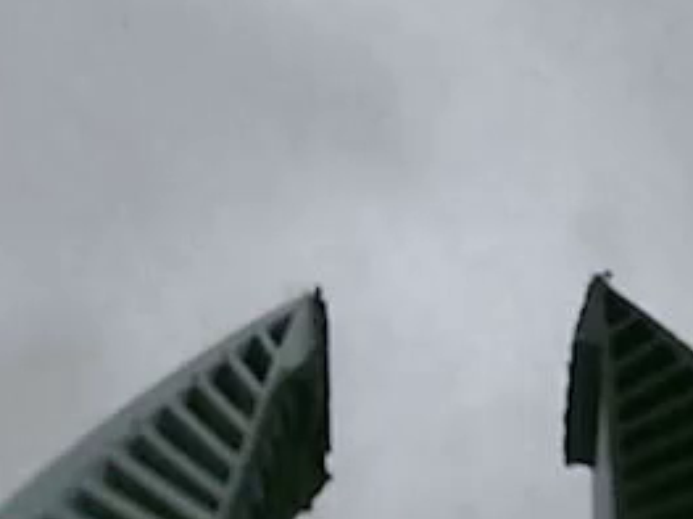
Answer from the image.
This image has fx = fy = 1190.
(1) Along the viewing direction, how far away is the surface at (438, 177)?
A) 15.9 centimeters B) 8.2 centimeters C) 30.6 centimeters
Solution: A) 15.9 centimeters
(2) In this picture, how far from the camera is the surface at (546, 362)?
A) 30.6 centimeters B) 16.1 centimeters
Solution: B) 16.1 centimeters
(3) Depth of the surface at (467, 196) from the viewer?
A) 15.9 centimeters B) 42.0 centimeters C) 25.8 centimeters D) 68.3 centimeters
Solution: A) 15.9 centimeters
(4) I need to know: is the surface at (486, 54) over 10 centimeters from the camera?
A) Yes B) No
Solution: A) Yes
(5) i need the depth for the surface at (557, 1)
A) 8.9 centimeters B) 15.6 centimeters
Solution: B) 15.6 centimeters
(6) Could you work out the distance between the surface at (557, 1) and the surface at (6, 420)?
A) 9.1 centimeters B) 4.1 centimeters
Solution: A) 9.1 centimeters
